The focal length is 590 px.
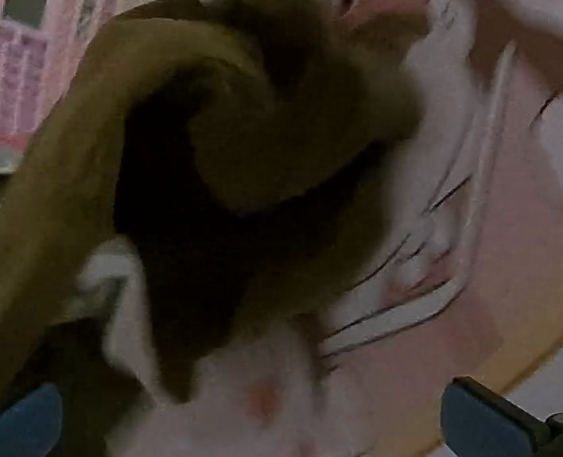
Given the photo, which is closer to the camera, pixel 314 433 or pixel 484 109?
pixel 484 109

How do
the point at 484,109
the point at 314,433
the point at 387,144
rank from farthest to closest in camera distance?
the point at 314,433
the point at 387,144
the point at 484,109

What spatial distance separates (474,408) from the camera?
11.1cm

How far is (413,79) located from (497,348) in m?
0.11

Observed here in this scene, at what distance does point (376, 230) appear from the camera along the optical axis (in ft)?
0.82

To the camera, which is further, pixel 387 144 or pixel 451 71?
pixel 387 144

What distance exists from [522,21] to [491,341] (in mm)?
109

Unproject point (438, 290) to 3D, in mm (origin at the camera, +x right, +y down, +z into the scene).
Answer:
(58, 23, 214)

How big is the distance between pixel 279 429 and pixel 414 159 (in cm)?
16.6

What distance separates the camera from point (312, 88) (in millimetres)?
213

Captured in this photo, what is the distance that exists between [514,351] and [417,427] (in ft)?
0.18

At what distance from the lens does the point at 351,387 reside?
0.26 m

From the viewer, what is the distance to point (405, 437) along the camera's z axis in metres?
0.22

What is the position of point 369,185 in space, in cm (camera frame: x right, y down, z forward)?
(3.8, -1.9, 25.5)

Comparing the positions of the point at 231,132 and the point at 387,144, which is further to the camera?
the point at 387,144

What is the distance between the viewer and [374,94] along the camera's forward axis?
0.715ft

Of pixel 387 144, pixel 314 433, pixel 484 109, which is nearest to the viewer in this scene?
pixel 484 109

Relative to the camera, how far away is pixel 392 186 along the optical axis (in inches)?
9.54

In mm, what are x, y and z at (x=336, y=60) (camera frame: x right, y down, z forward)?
(20, -61, 210)

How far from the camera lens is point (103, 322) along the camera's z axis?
777mm

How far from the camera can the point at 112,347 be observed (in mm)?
693

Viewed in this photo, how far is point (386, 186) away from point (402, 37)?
0.07 m
